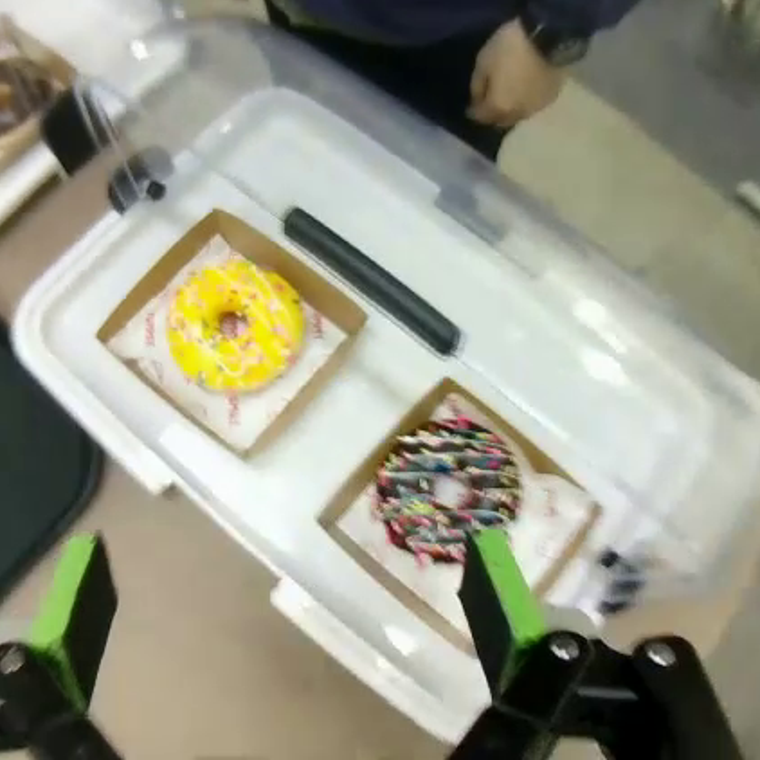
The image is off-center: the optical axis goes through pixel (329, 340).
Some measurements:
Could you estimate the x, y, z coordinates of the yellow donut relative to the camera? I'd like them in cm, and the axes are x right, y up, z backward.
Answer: [-6.6, 1.6, -44.8]
